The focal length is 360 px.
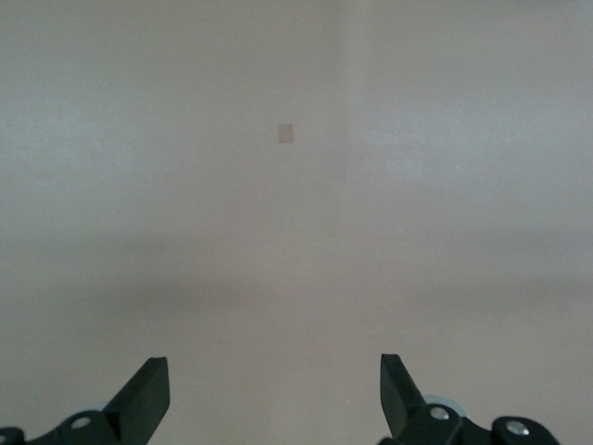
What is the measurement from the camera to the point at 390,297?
60.8 centimetres

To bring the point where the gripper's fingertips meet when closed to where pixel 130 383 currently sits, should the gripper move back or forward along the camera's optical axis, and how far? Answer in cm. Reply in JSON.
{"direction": "back", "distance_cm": 3.7}

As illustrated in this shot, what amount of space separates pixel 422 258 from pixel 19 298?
0.667 metres

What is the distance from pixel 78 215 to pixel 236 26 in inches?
15.09

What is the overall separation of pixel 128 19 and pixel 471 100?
53.7 cm

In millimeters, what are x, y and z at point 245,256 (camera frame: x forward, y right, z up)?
(587, -89, -49)

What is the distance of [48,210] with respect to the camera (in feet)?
1.848

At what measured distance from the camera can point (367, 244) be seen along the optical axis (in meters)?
0.593

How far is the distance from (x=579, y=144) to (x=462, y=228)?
232 millimetres

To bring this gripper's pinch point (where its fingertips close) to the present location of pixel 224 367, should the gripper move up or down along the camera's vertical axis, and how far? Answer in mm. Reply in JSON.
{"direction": "down", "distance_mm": 180}

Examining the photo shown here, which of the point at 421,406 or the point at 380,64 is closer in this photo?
the point at 421,406

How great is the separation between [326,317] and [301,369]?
10.3 centimetres

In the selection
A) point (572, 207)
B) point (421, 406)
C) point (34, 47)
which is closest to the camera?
point (421, 406)

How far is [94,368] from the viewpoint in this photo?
605 mm

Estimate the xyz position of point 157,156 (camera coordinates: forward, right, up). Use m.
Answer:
(0.558, -0.220, 0.110)

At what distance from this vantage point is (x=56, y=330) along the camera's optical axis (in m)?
0.592

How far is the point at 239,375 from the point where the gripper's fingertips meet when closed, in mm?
502

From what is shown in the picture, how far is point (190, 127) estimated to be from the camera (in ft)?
1.815

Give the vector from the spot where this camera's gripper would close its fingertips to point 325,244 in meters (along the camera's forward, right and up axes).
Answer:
(0.426, 0.053, 0.033)

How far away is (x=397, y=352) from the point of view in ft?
2.044

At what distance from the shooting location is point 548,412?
65.2 centimetres

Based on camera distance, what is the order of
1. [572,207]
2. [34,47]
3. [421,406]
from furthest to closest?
[572,207], [34,47], [421,406]

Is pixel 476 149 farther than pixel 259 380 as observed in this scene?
No

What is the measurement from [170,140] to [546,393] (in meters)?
0.786

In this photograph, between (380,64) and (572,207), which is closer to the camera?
(380,64)

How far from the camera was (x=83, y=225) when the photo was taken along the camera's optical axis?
1.867ft

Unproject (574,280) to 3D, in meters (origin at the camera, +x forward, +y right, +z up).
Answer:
(0.616, 0.477, -0.093)
